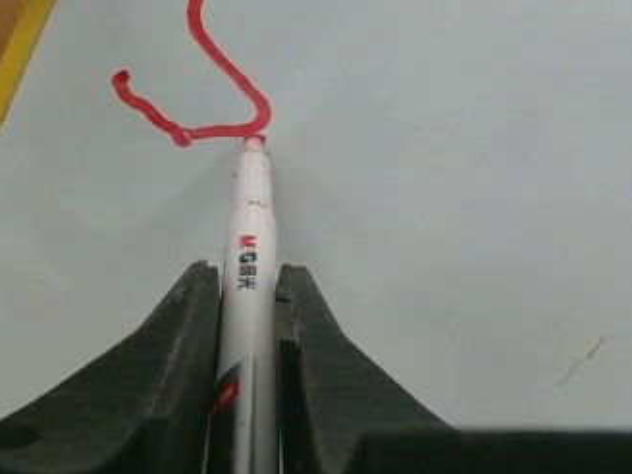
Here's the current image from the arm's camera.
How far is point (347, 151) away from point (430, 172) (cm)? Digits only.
1.9

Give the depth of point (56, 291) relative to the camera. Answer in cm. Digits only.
22.1

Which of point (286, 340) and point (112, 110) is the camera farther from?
point (112, 110)

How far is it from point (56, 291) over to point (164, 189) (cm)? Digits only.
4.9

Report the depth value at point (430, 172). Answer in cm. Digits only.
18.4

